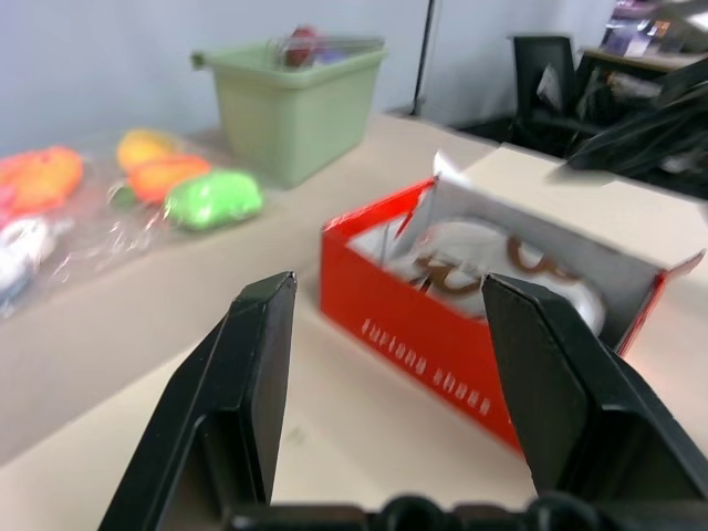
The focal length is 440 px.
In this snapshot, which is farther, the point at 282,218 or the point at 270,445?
the point at 282,218

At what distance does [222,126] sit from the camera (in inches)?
20.66

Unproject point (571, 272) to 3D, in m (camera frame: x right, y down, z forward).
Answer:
(0.172, 0.006, 0.333)

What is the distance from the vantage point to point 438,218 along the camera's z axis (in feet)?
1.33

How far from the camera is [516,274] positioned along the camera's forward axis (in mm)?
325

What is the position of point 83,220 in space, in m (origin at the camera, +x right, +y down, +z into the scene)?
(-0.242, -0.041, 0.391)

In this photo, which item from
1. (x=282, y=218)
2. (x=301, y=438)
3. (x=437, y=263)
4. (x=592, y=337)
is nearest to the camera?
(x=592, y=337)

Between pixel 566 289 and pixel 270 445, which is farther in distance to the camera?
pixel 566 289

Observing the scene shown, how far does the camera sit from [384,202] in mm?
360

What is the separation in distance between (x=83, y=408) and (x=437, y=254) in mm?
261

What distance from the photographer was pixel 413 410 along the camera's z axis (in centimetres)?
27.9

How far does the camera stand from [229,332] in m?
0.07

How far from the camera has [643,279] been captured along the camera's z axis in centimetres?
29.8

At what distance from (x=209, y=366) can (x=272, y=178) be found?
48.4 cm

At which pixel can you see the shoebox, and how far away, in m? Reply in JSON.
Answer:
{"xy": [420, 336], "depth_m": 0.277}

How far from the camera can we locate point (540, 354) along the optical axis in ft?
0.24

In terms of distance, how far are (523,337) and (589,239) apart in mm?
284

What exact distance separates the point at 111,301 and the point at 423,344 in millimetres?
246
